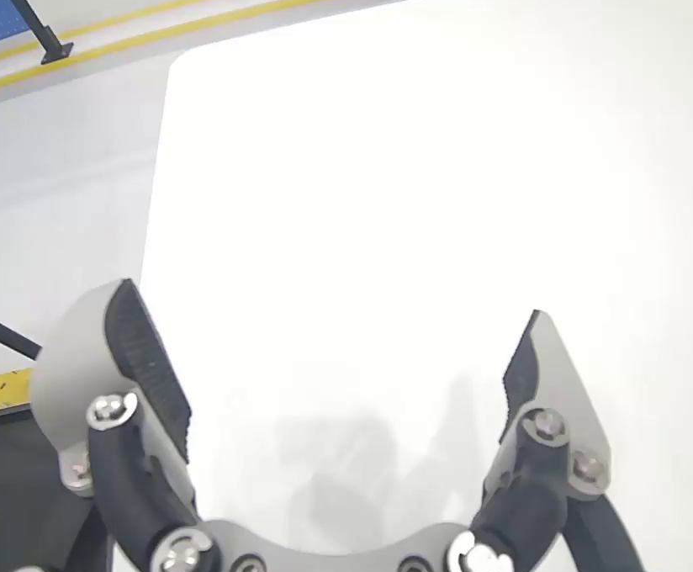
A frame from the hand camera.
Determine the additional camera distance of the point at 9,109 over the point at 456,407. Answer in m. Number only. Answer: 1.338
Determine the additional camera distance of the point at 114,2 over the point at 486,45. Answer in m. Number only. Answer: 1.167
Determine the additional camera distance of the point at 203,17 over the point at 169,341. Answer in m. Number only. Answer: 1.352
